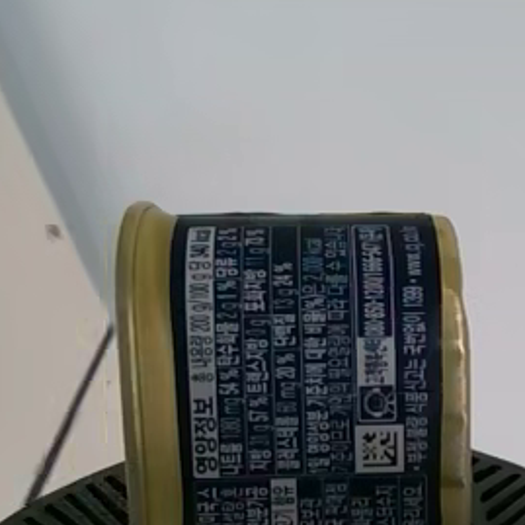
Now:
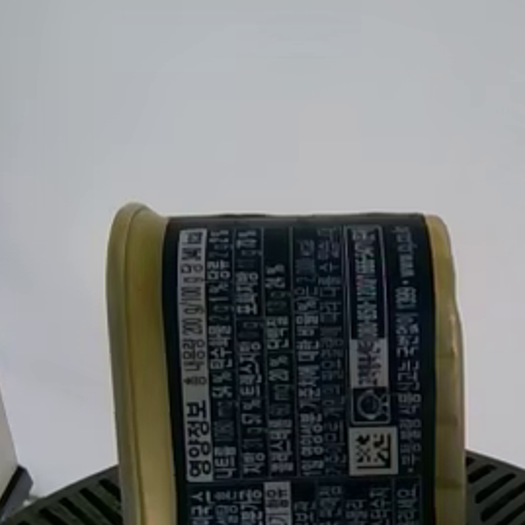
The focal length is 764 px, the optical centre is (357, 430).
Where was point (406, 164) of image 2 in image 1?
out of view
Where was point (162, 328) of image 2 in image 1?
moved
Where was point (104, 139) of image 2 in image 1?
hidden
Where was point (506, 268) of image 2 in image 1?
out of view
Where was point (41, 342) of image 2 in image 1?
hidden
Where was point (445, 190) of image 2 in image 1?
out of view
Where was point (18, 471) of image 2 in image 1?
out of view
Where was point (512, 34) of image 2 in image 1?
out of view
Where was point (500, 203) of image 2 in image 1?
out of view
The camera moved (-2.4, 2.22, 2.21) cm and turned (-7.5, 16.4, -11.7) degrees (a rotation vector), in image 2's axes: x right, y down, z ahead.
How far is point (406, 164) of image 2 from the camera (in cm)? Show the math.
Same point in image 1: out of view, so can't triangulate
Depth by eye ~ 66.7 cm
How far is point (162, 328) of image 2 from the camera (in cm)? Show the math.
Same point in image 1: it moved, so can't triangulate
Depth by eye ~ 9.9 cm
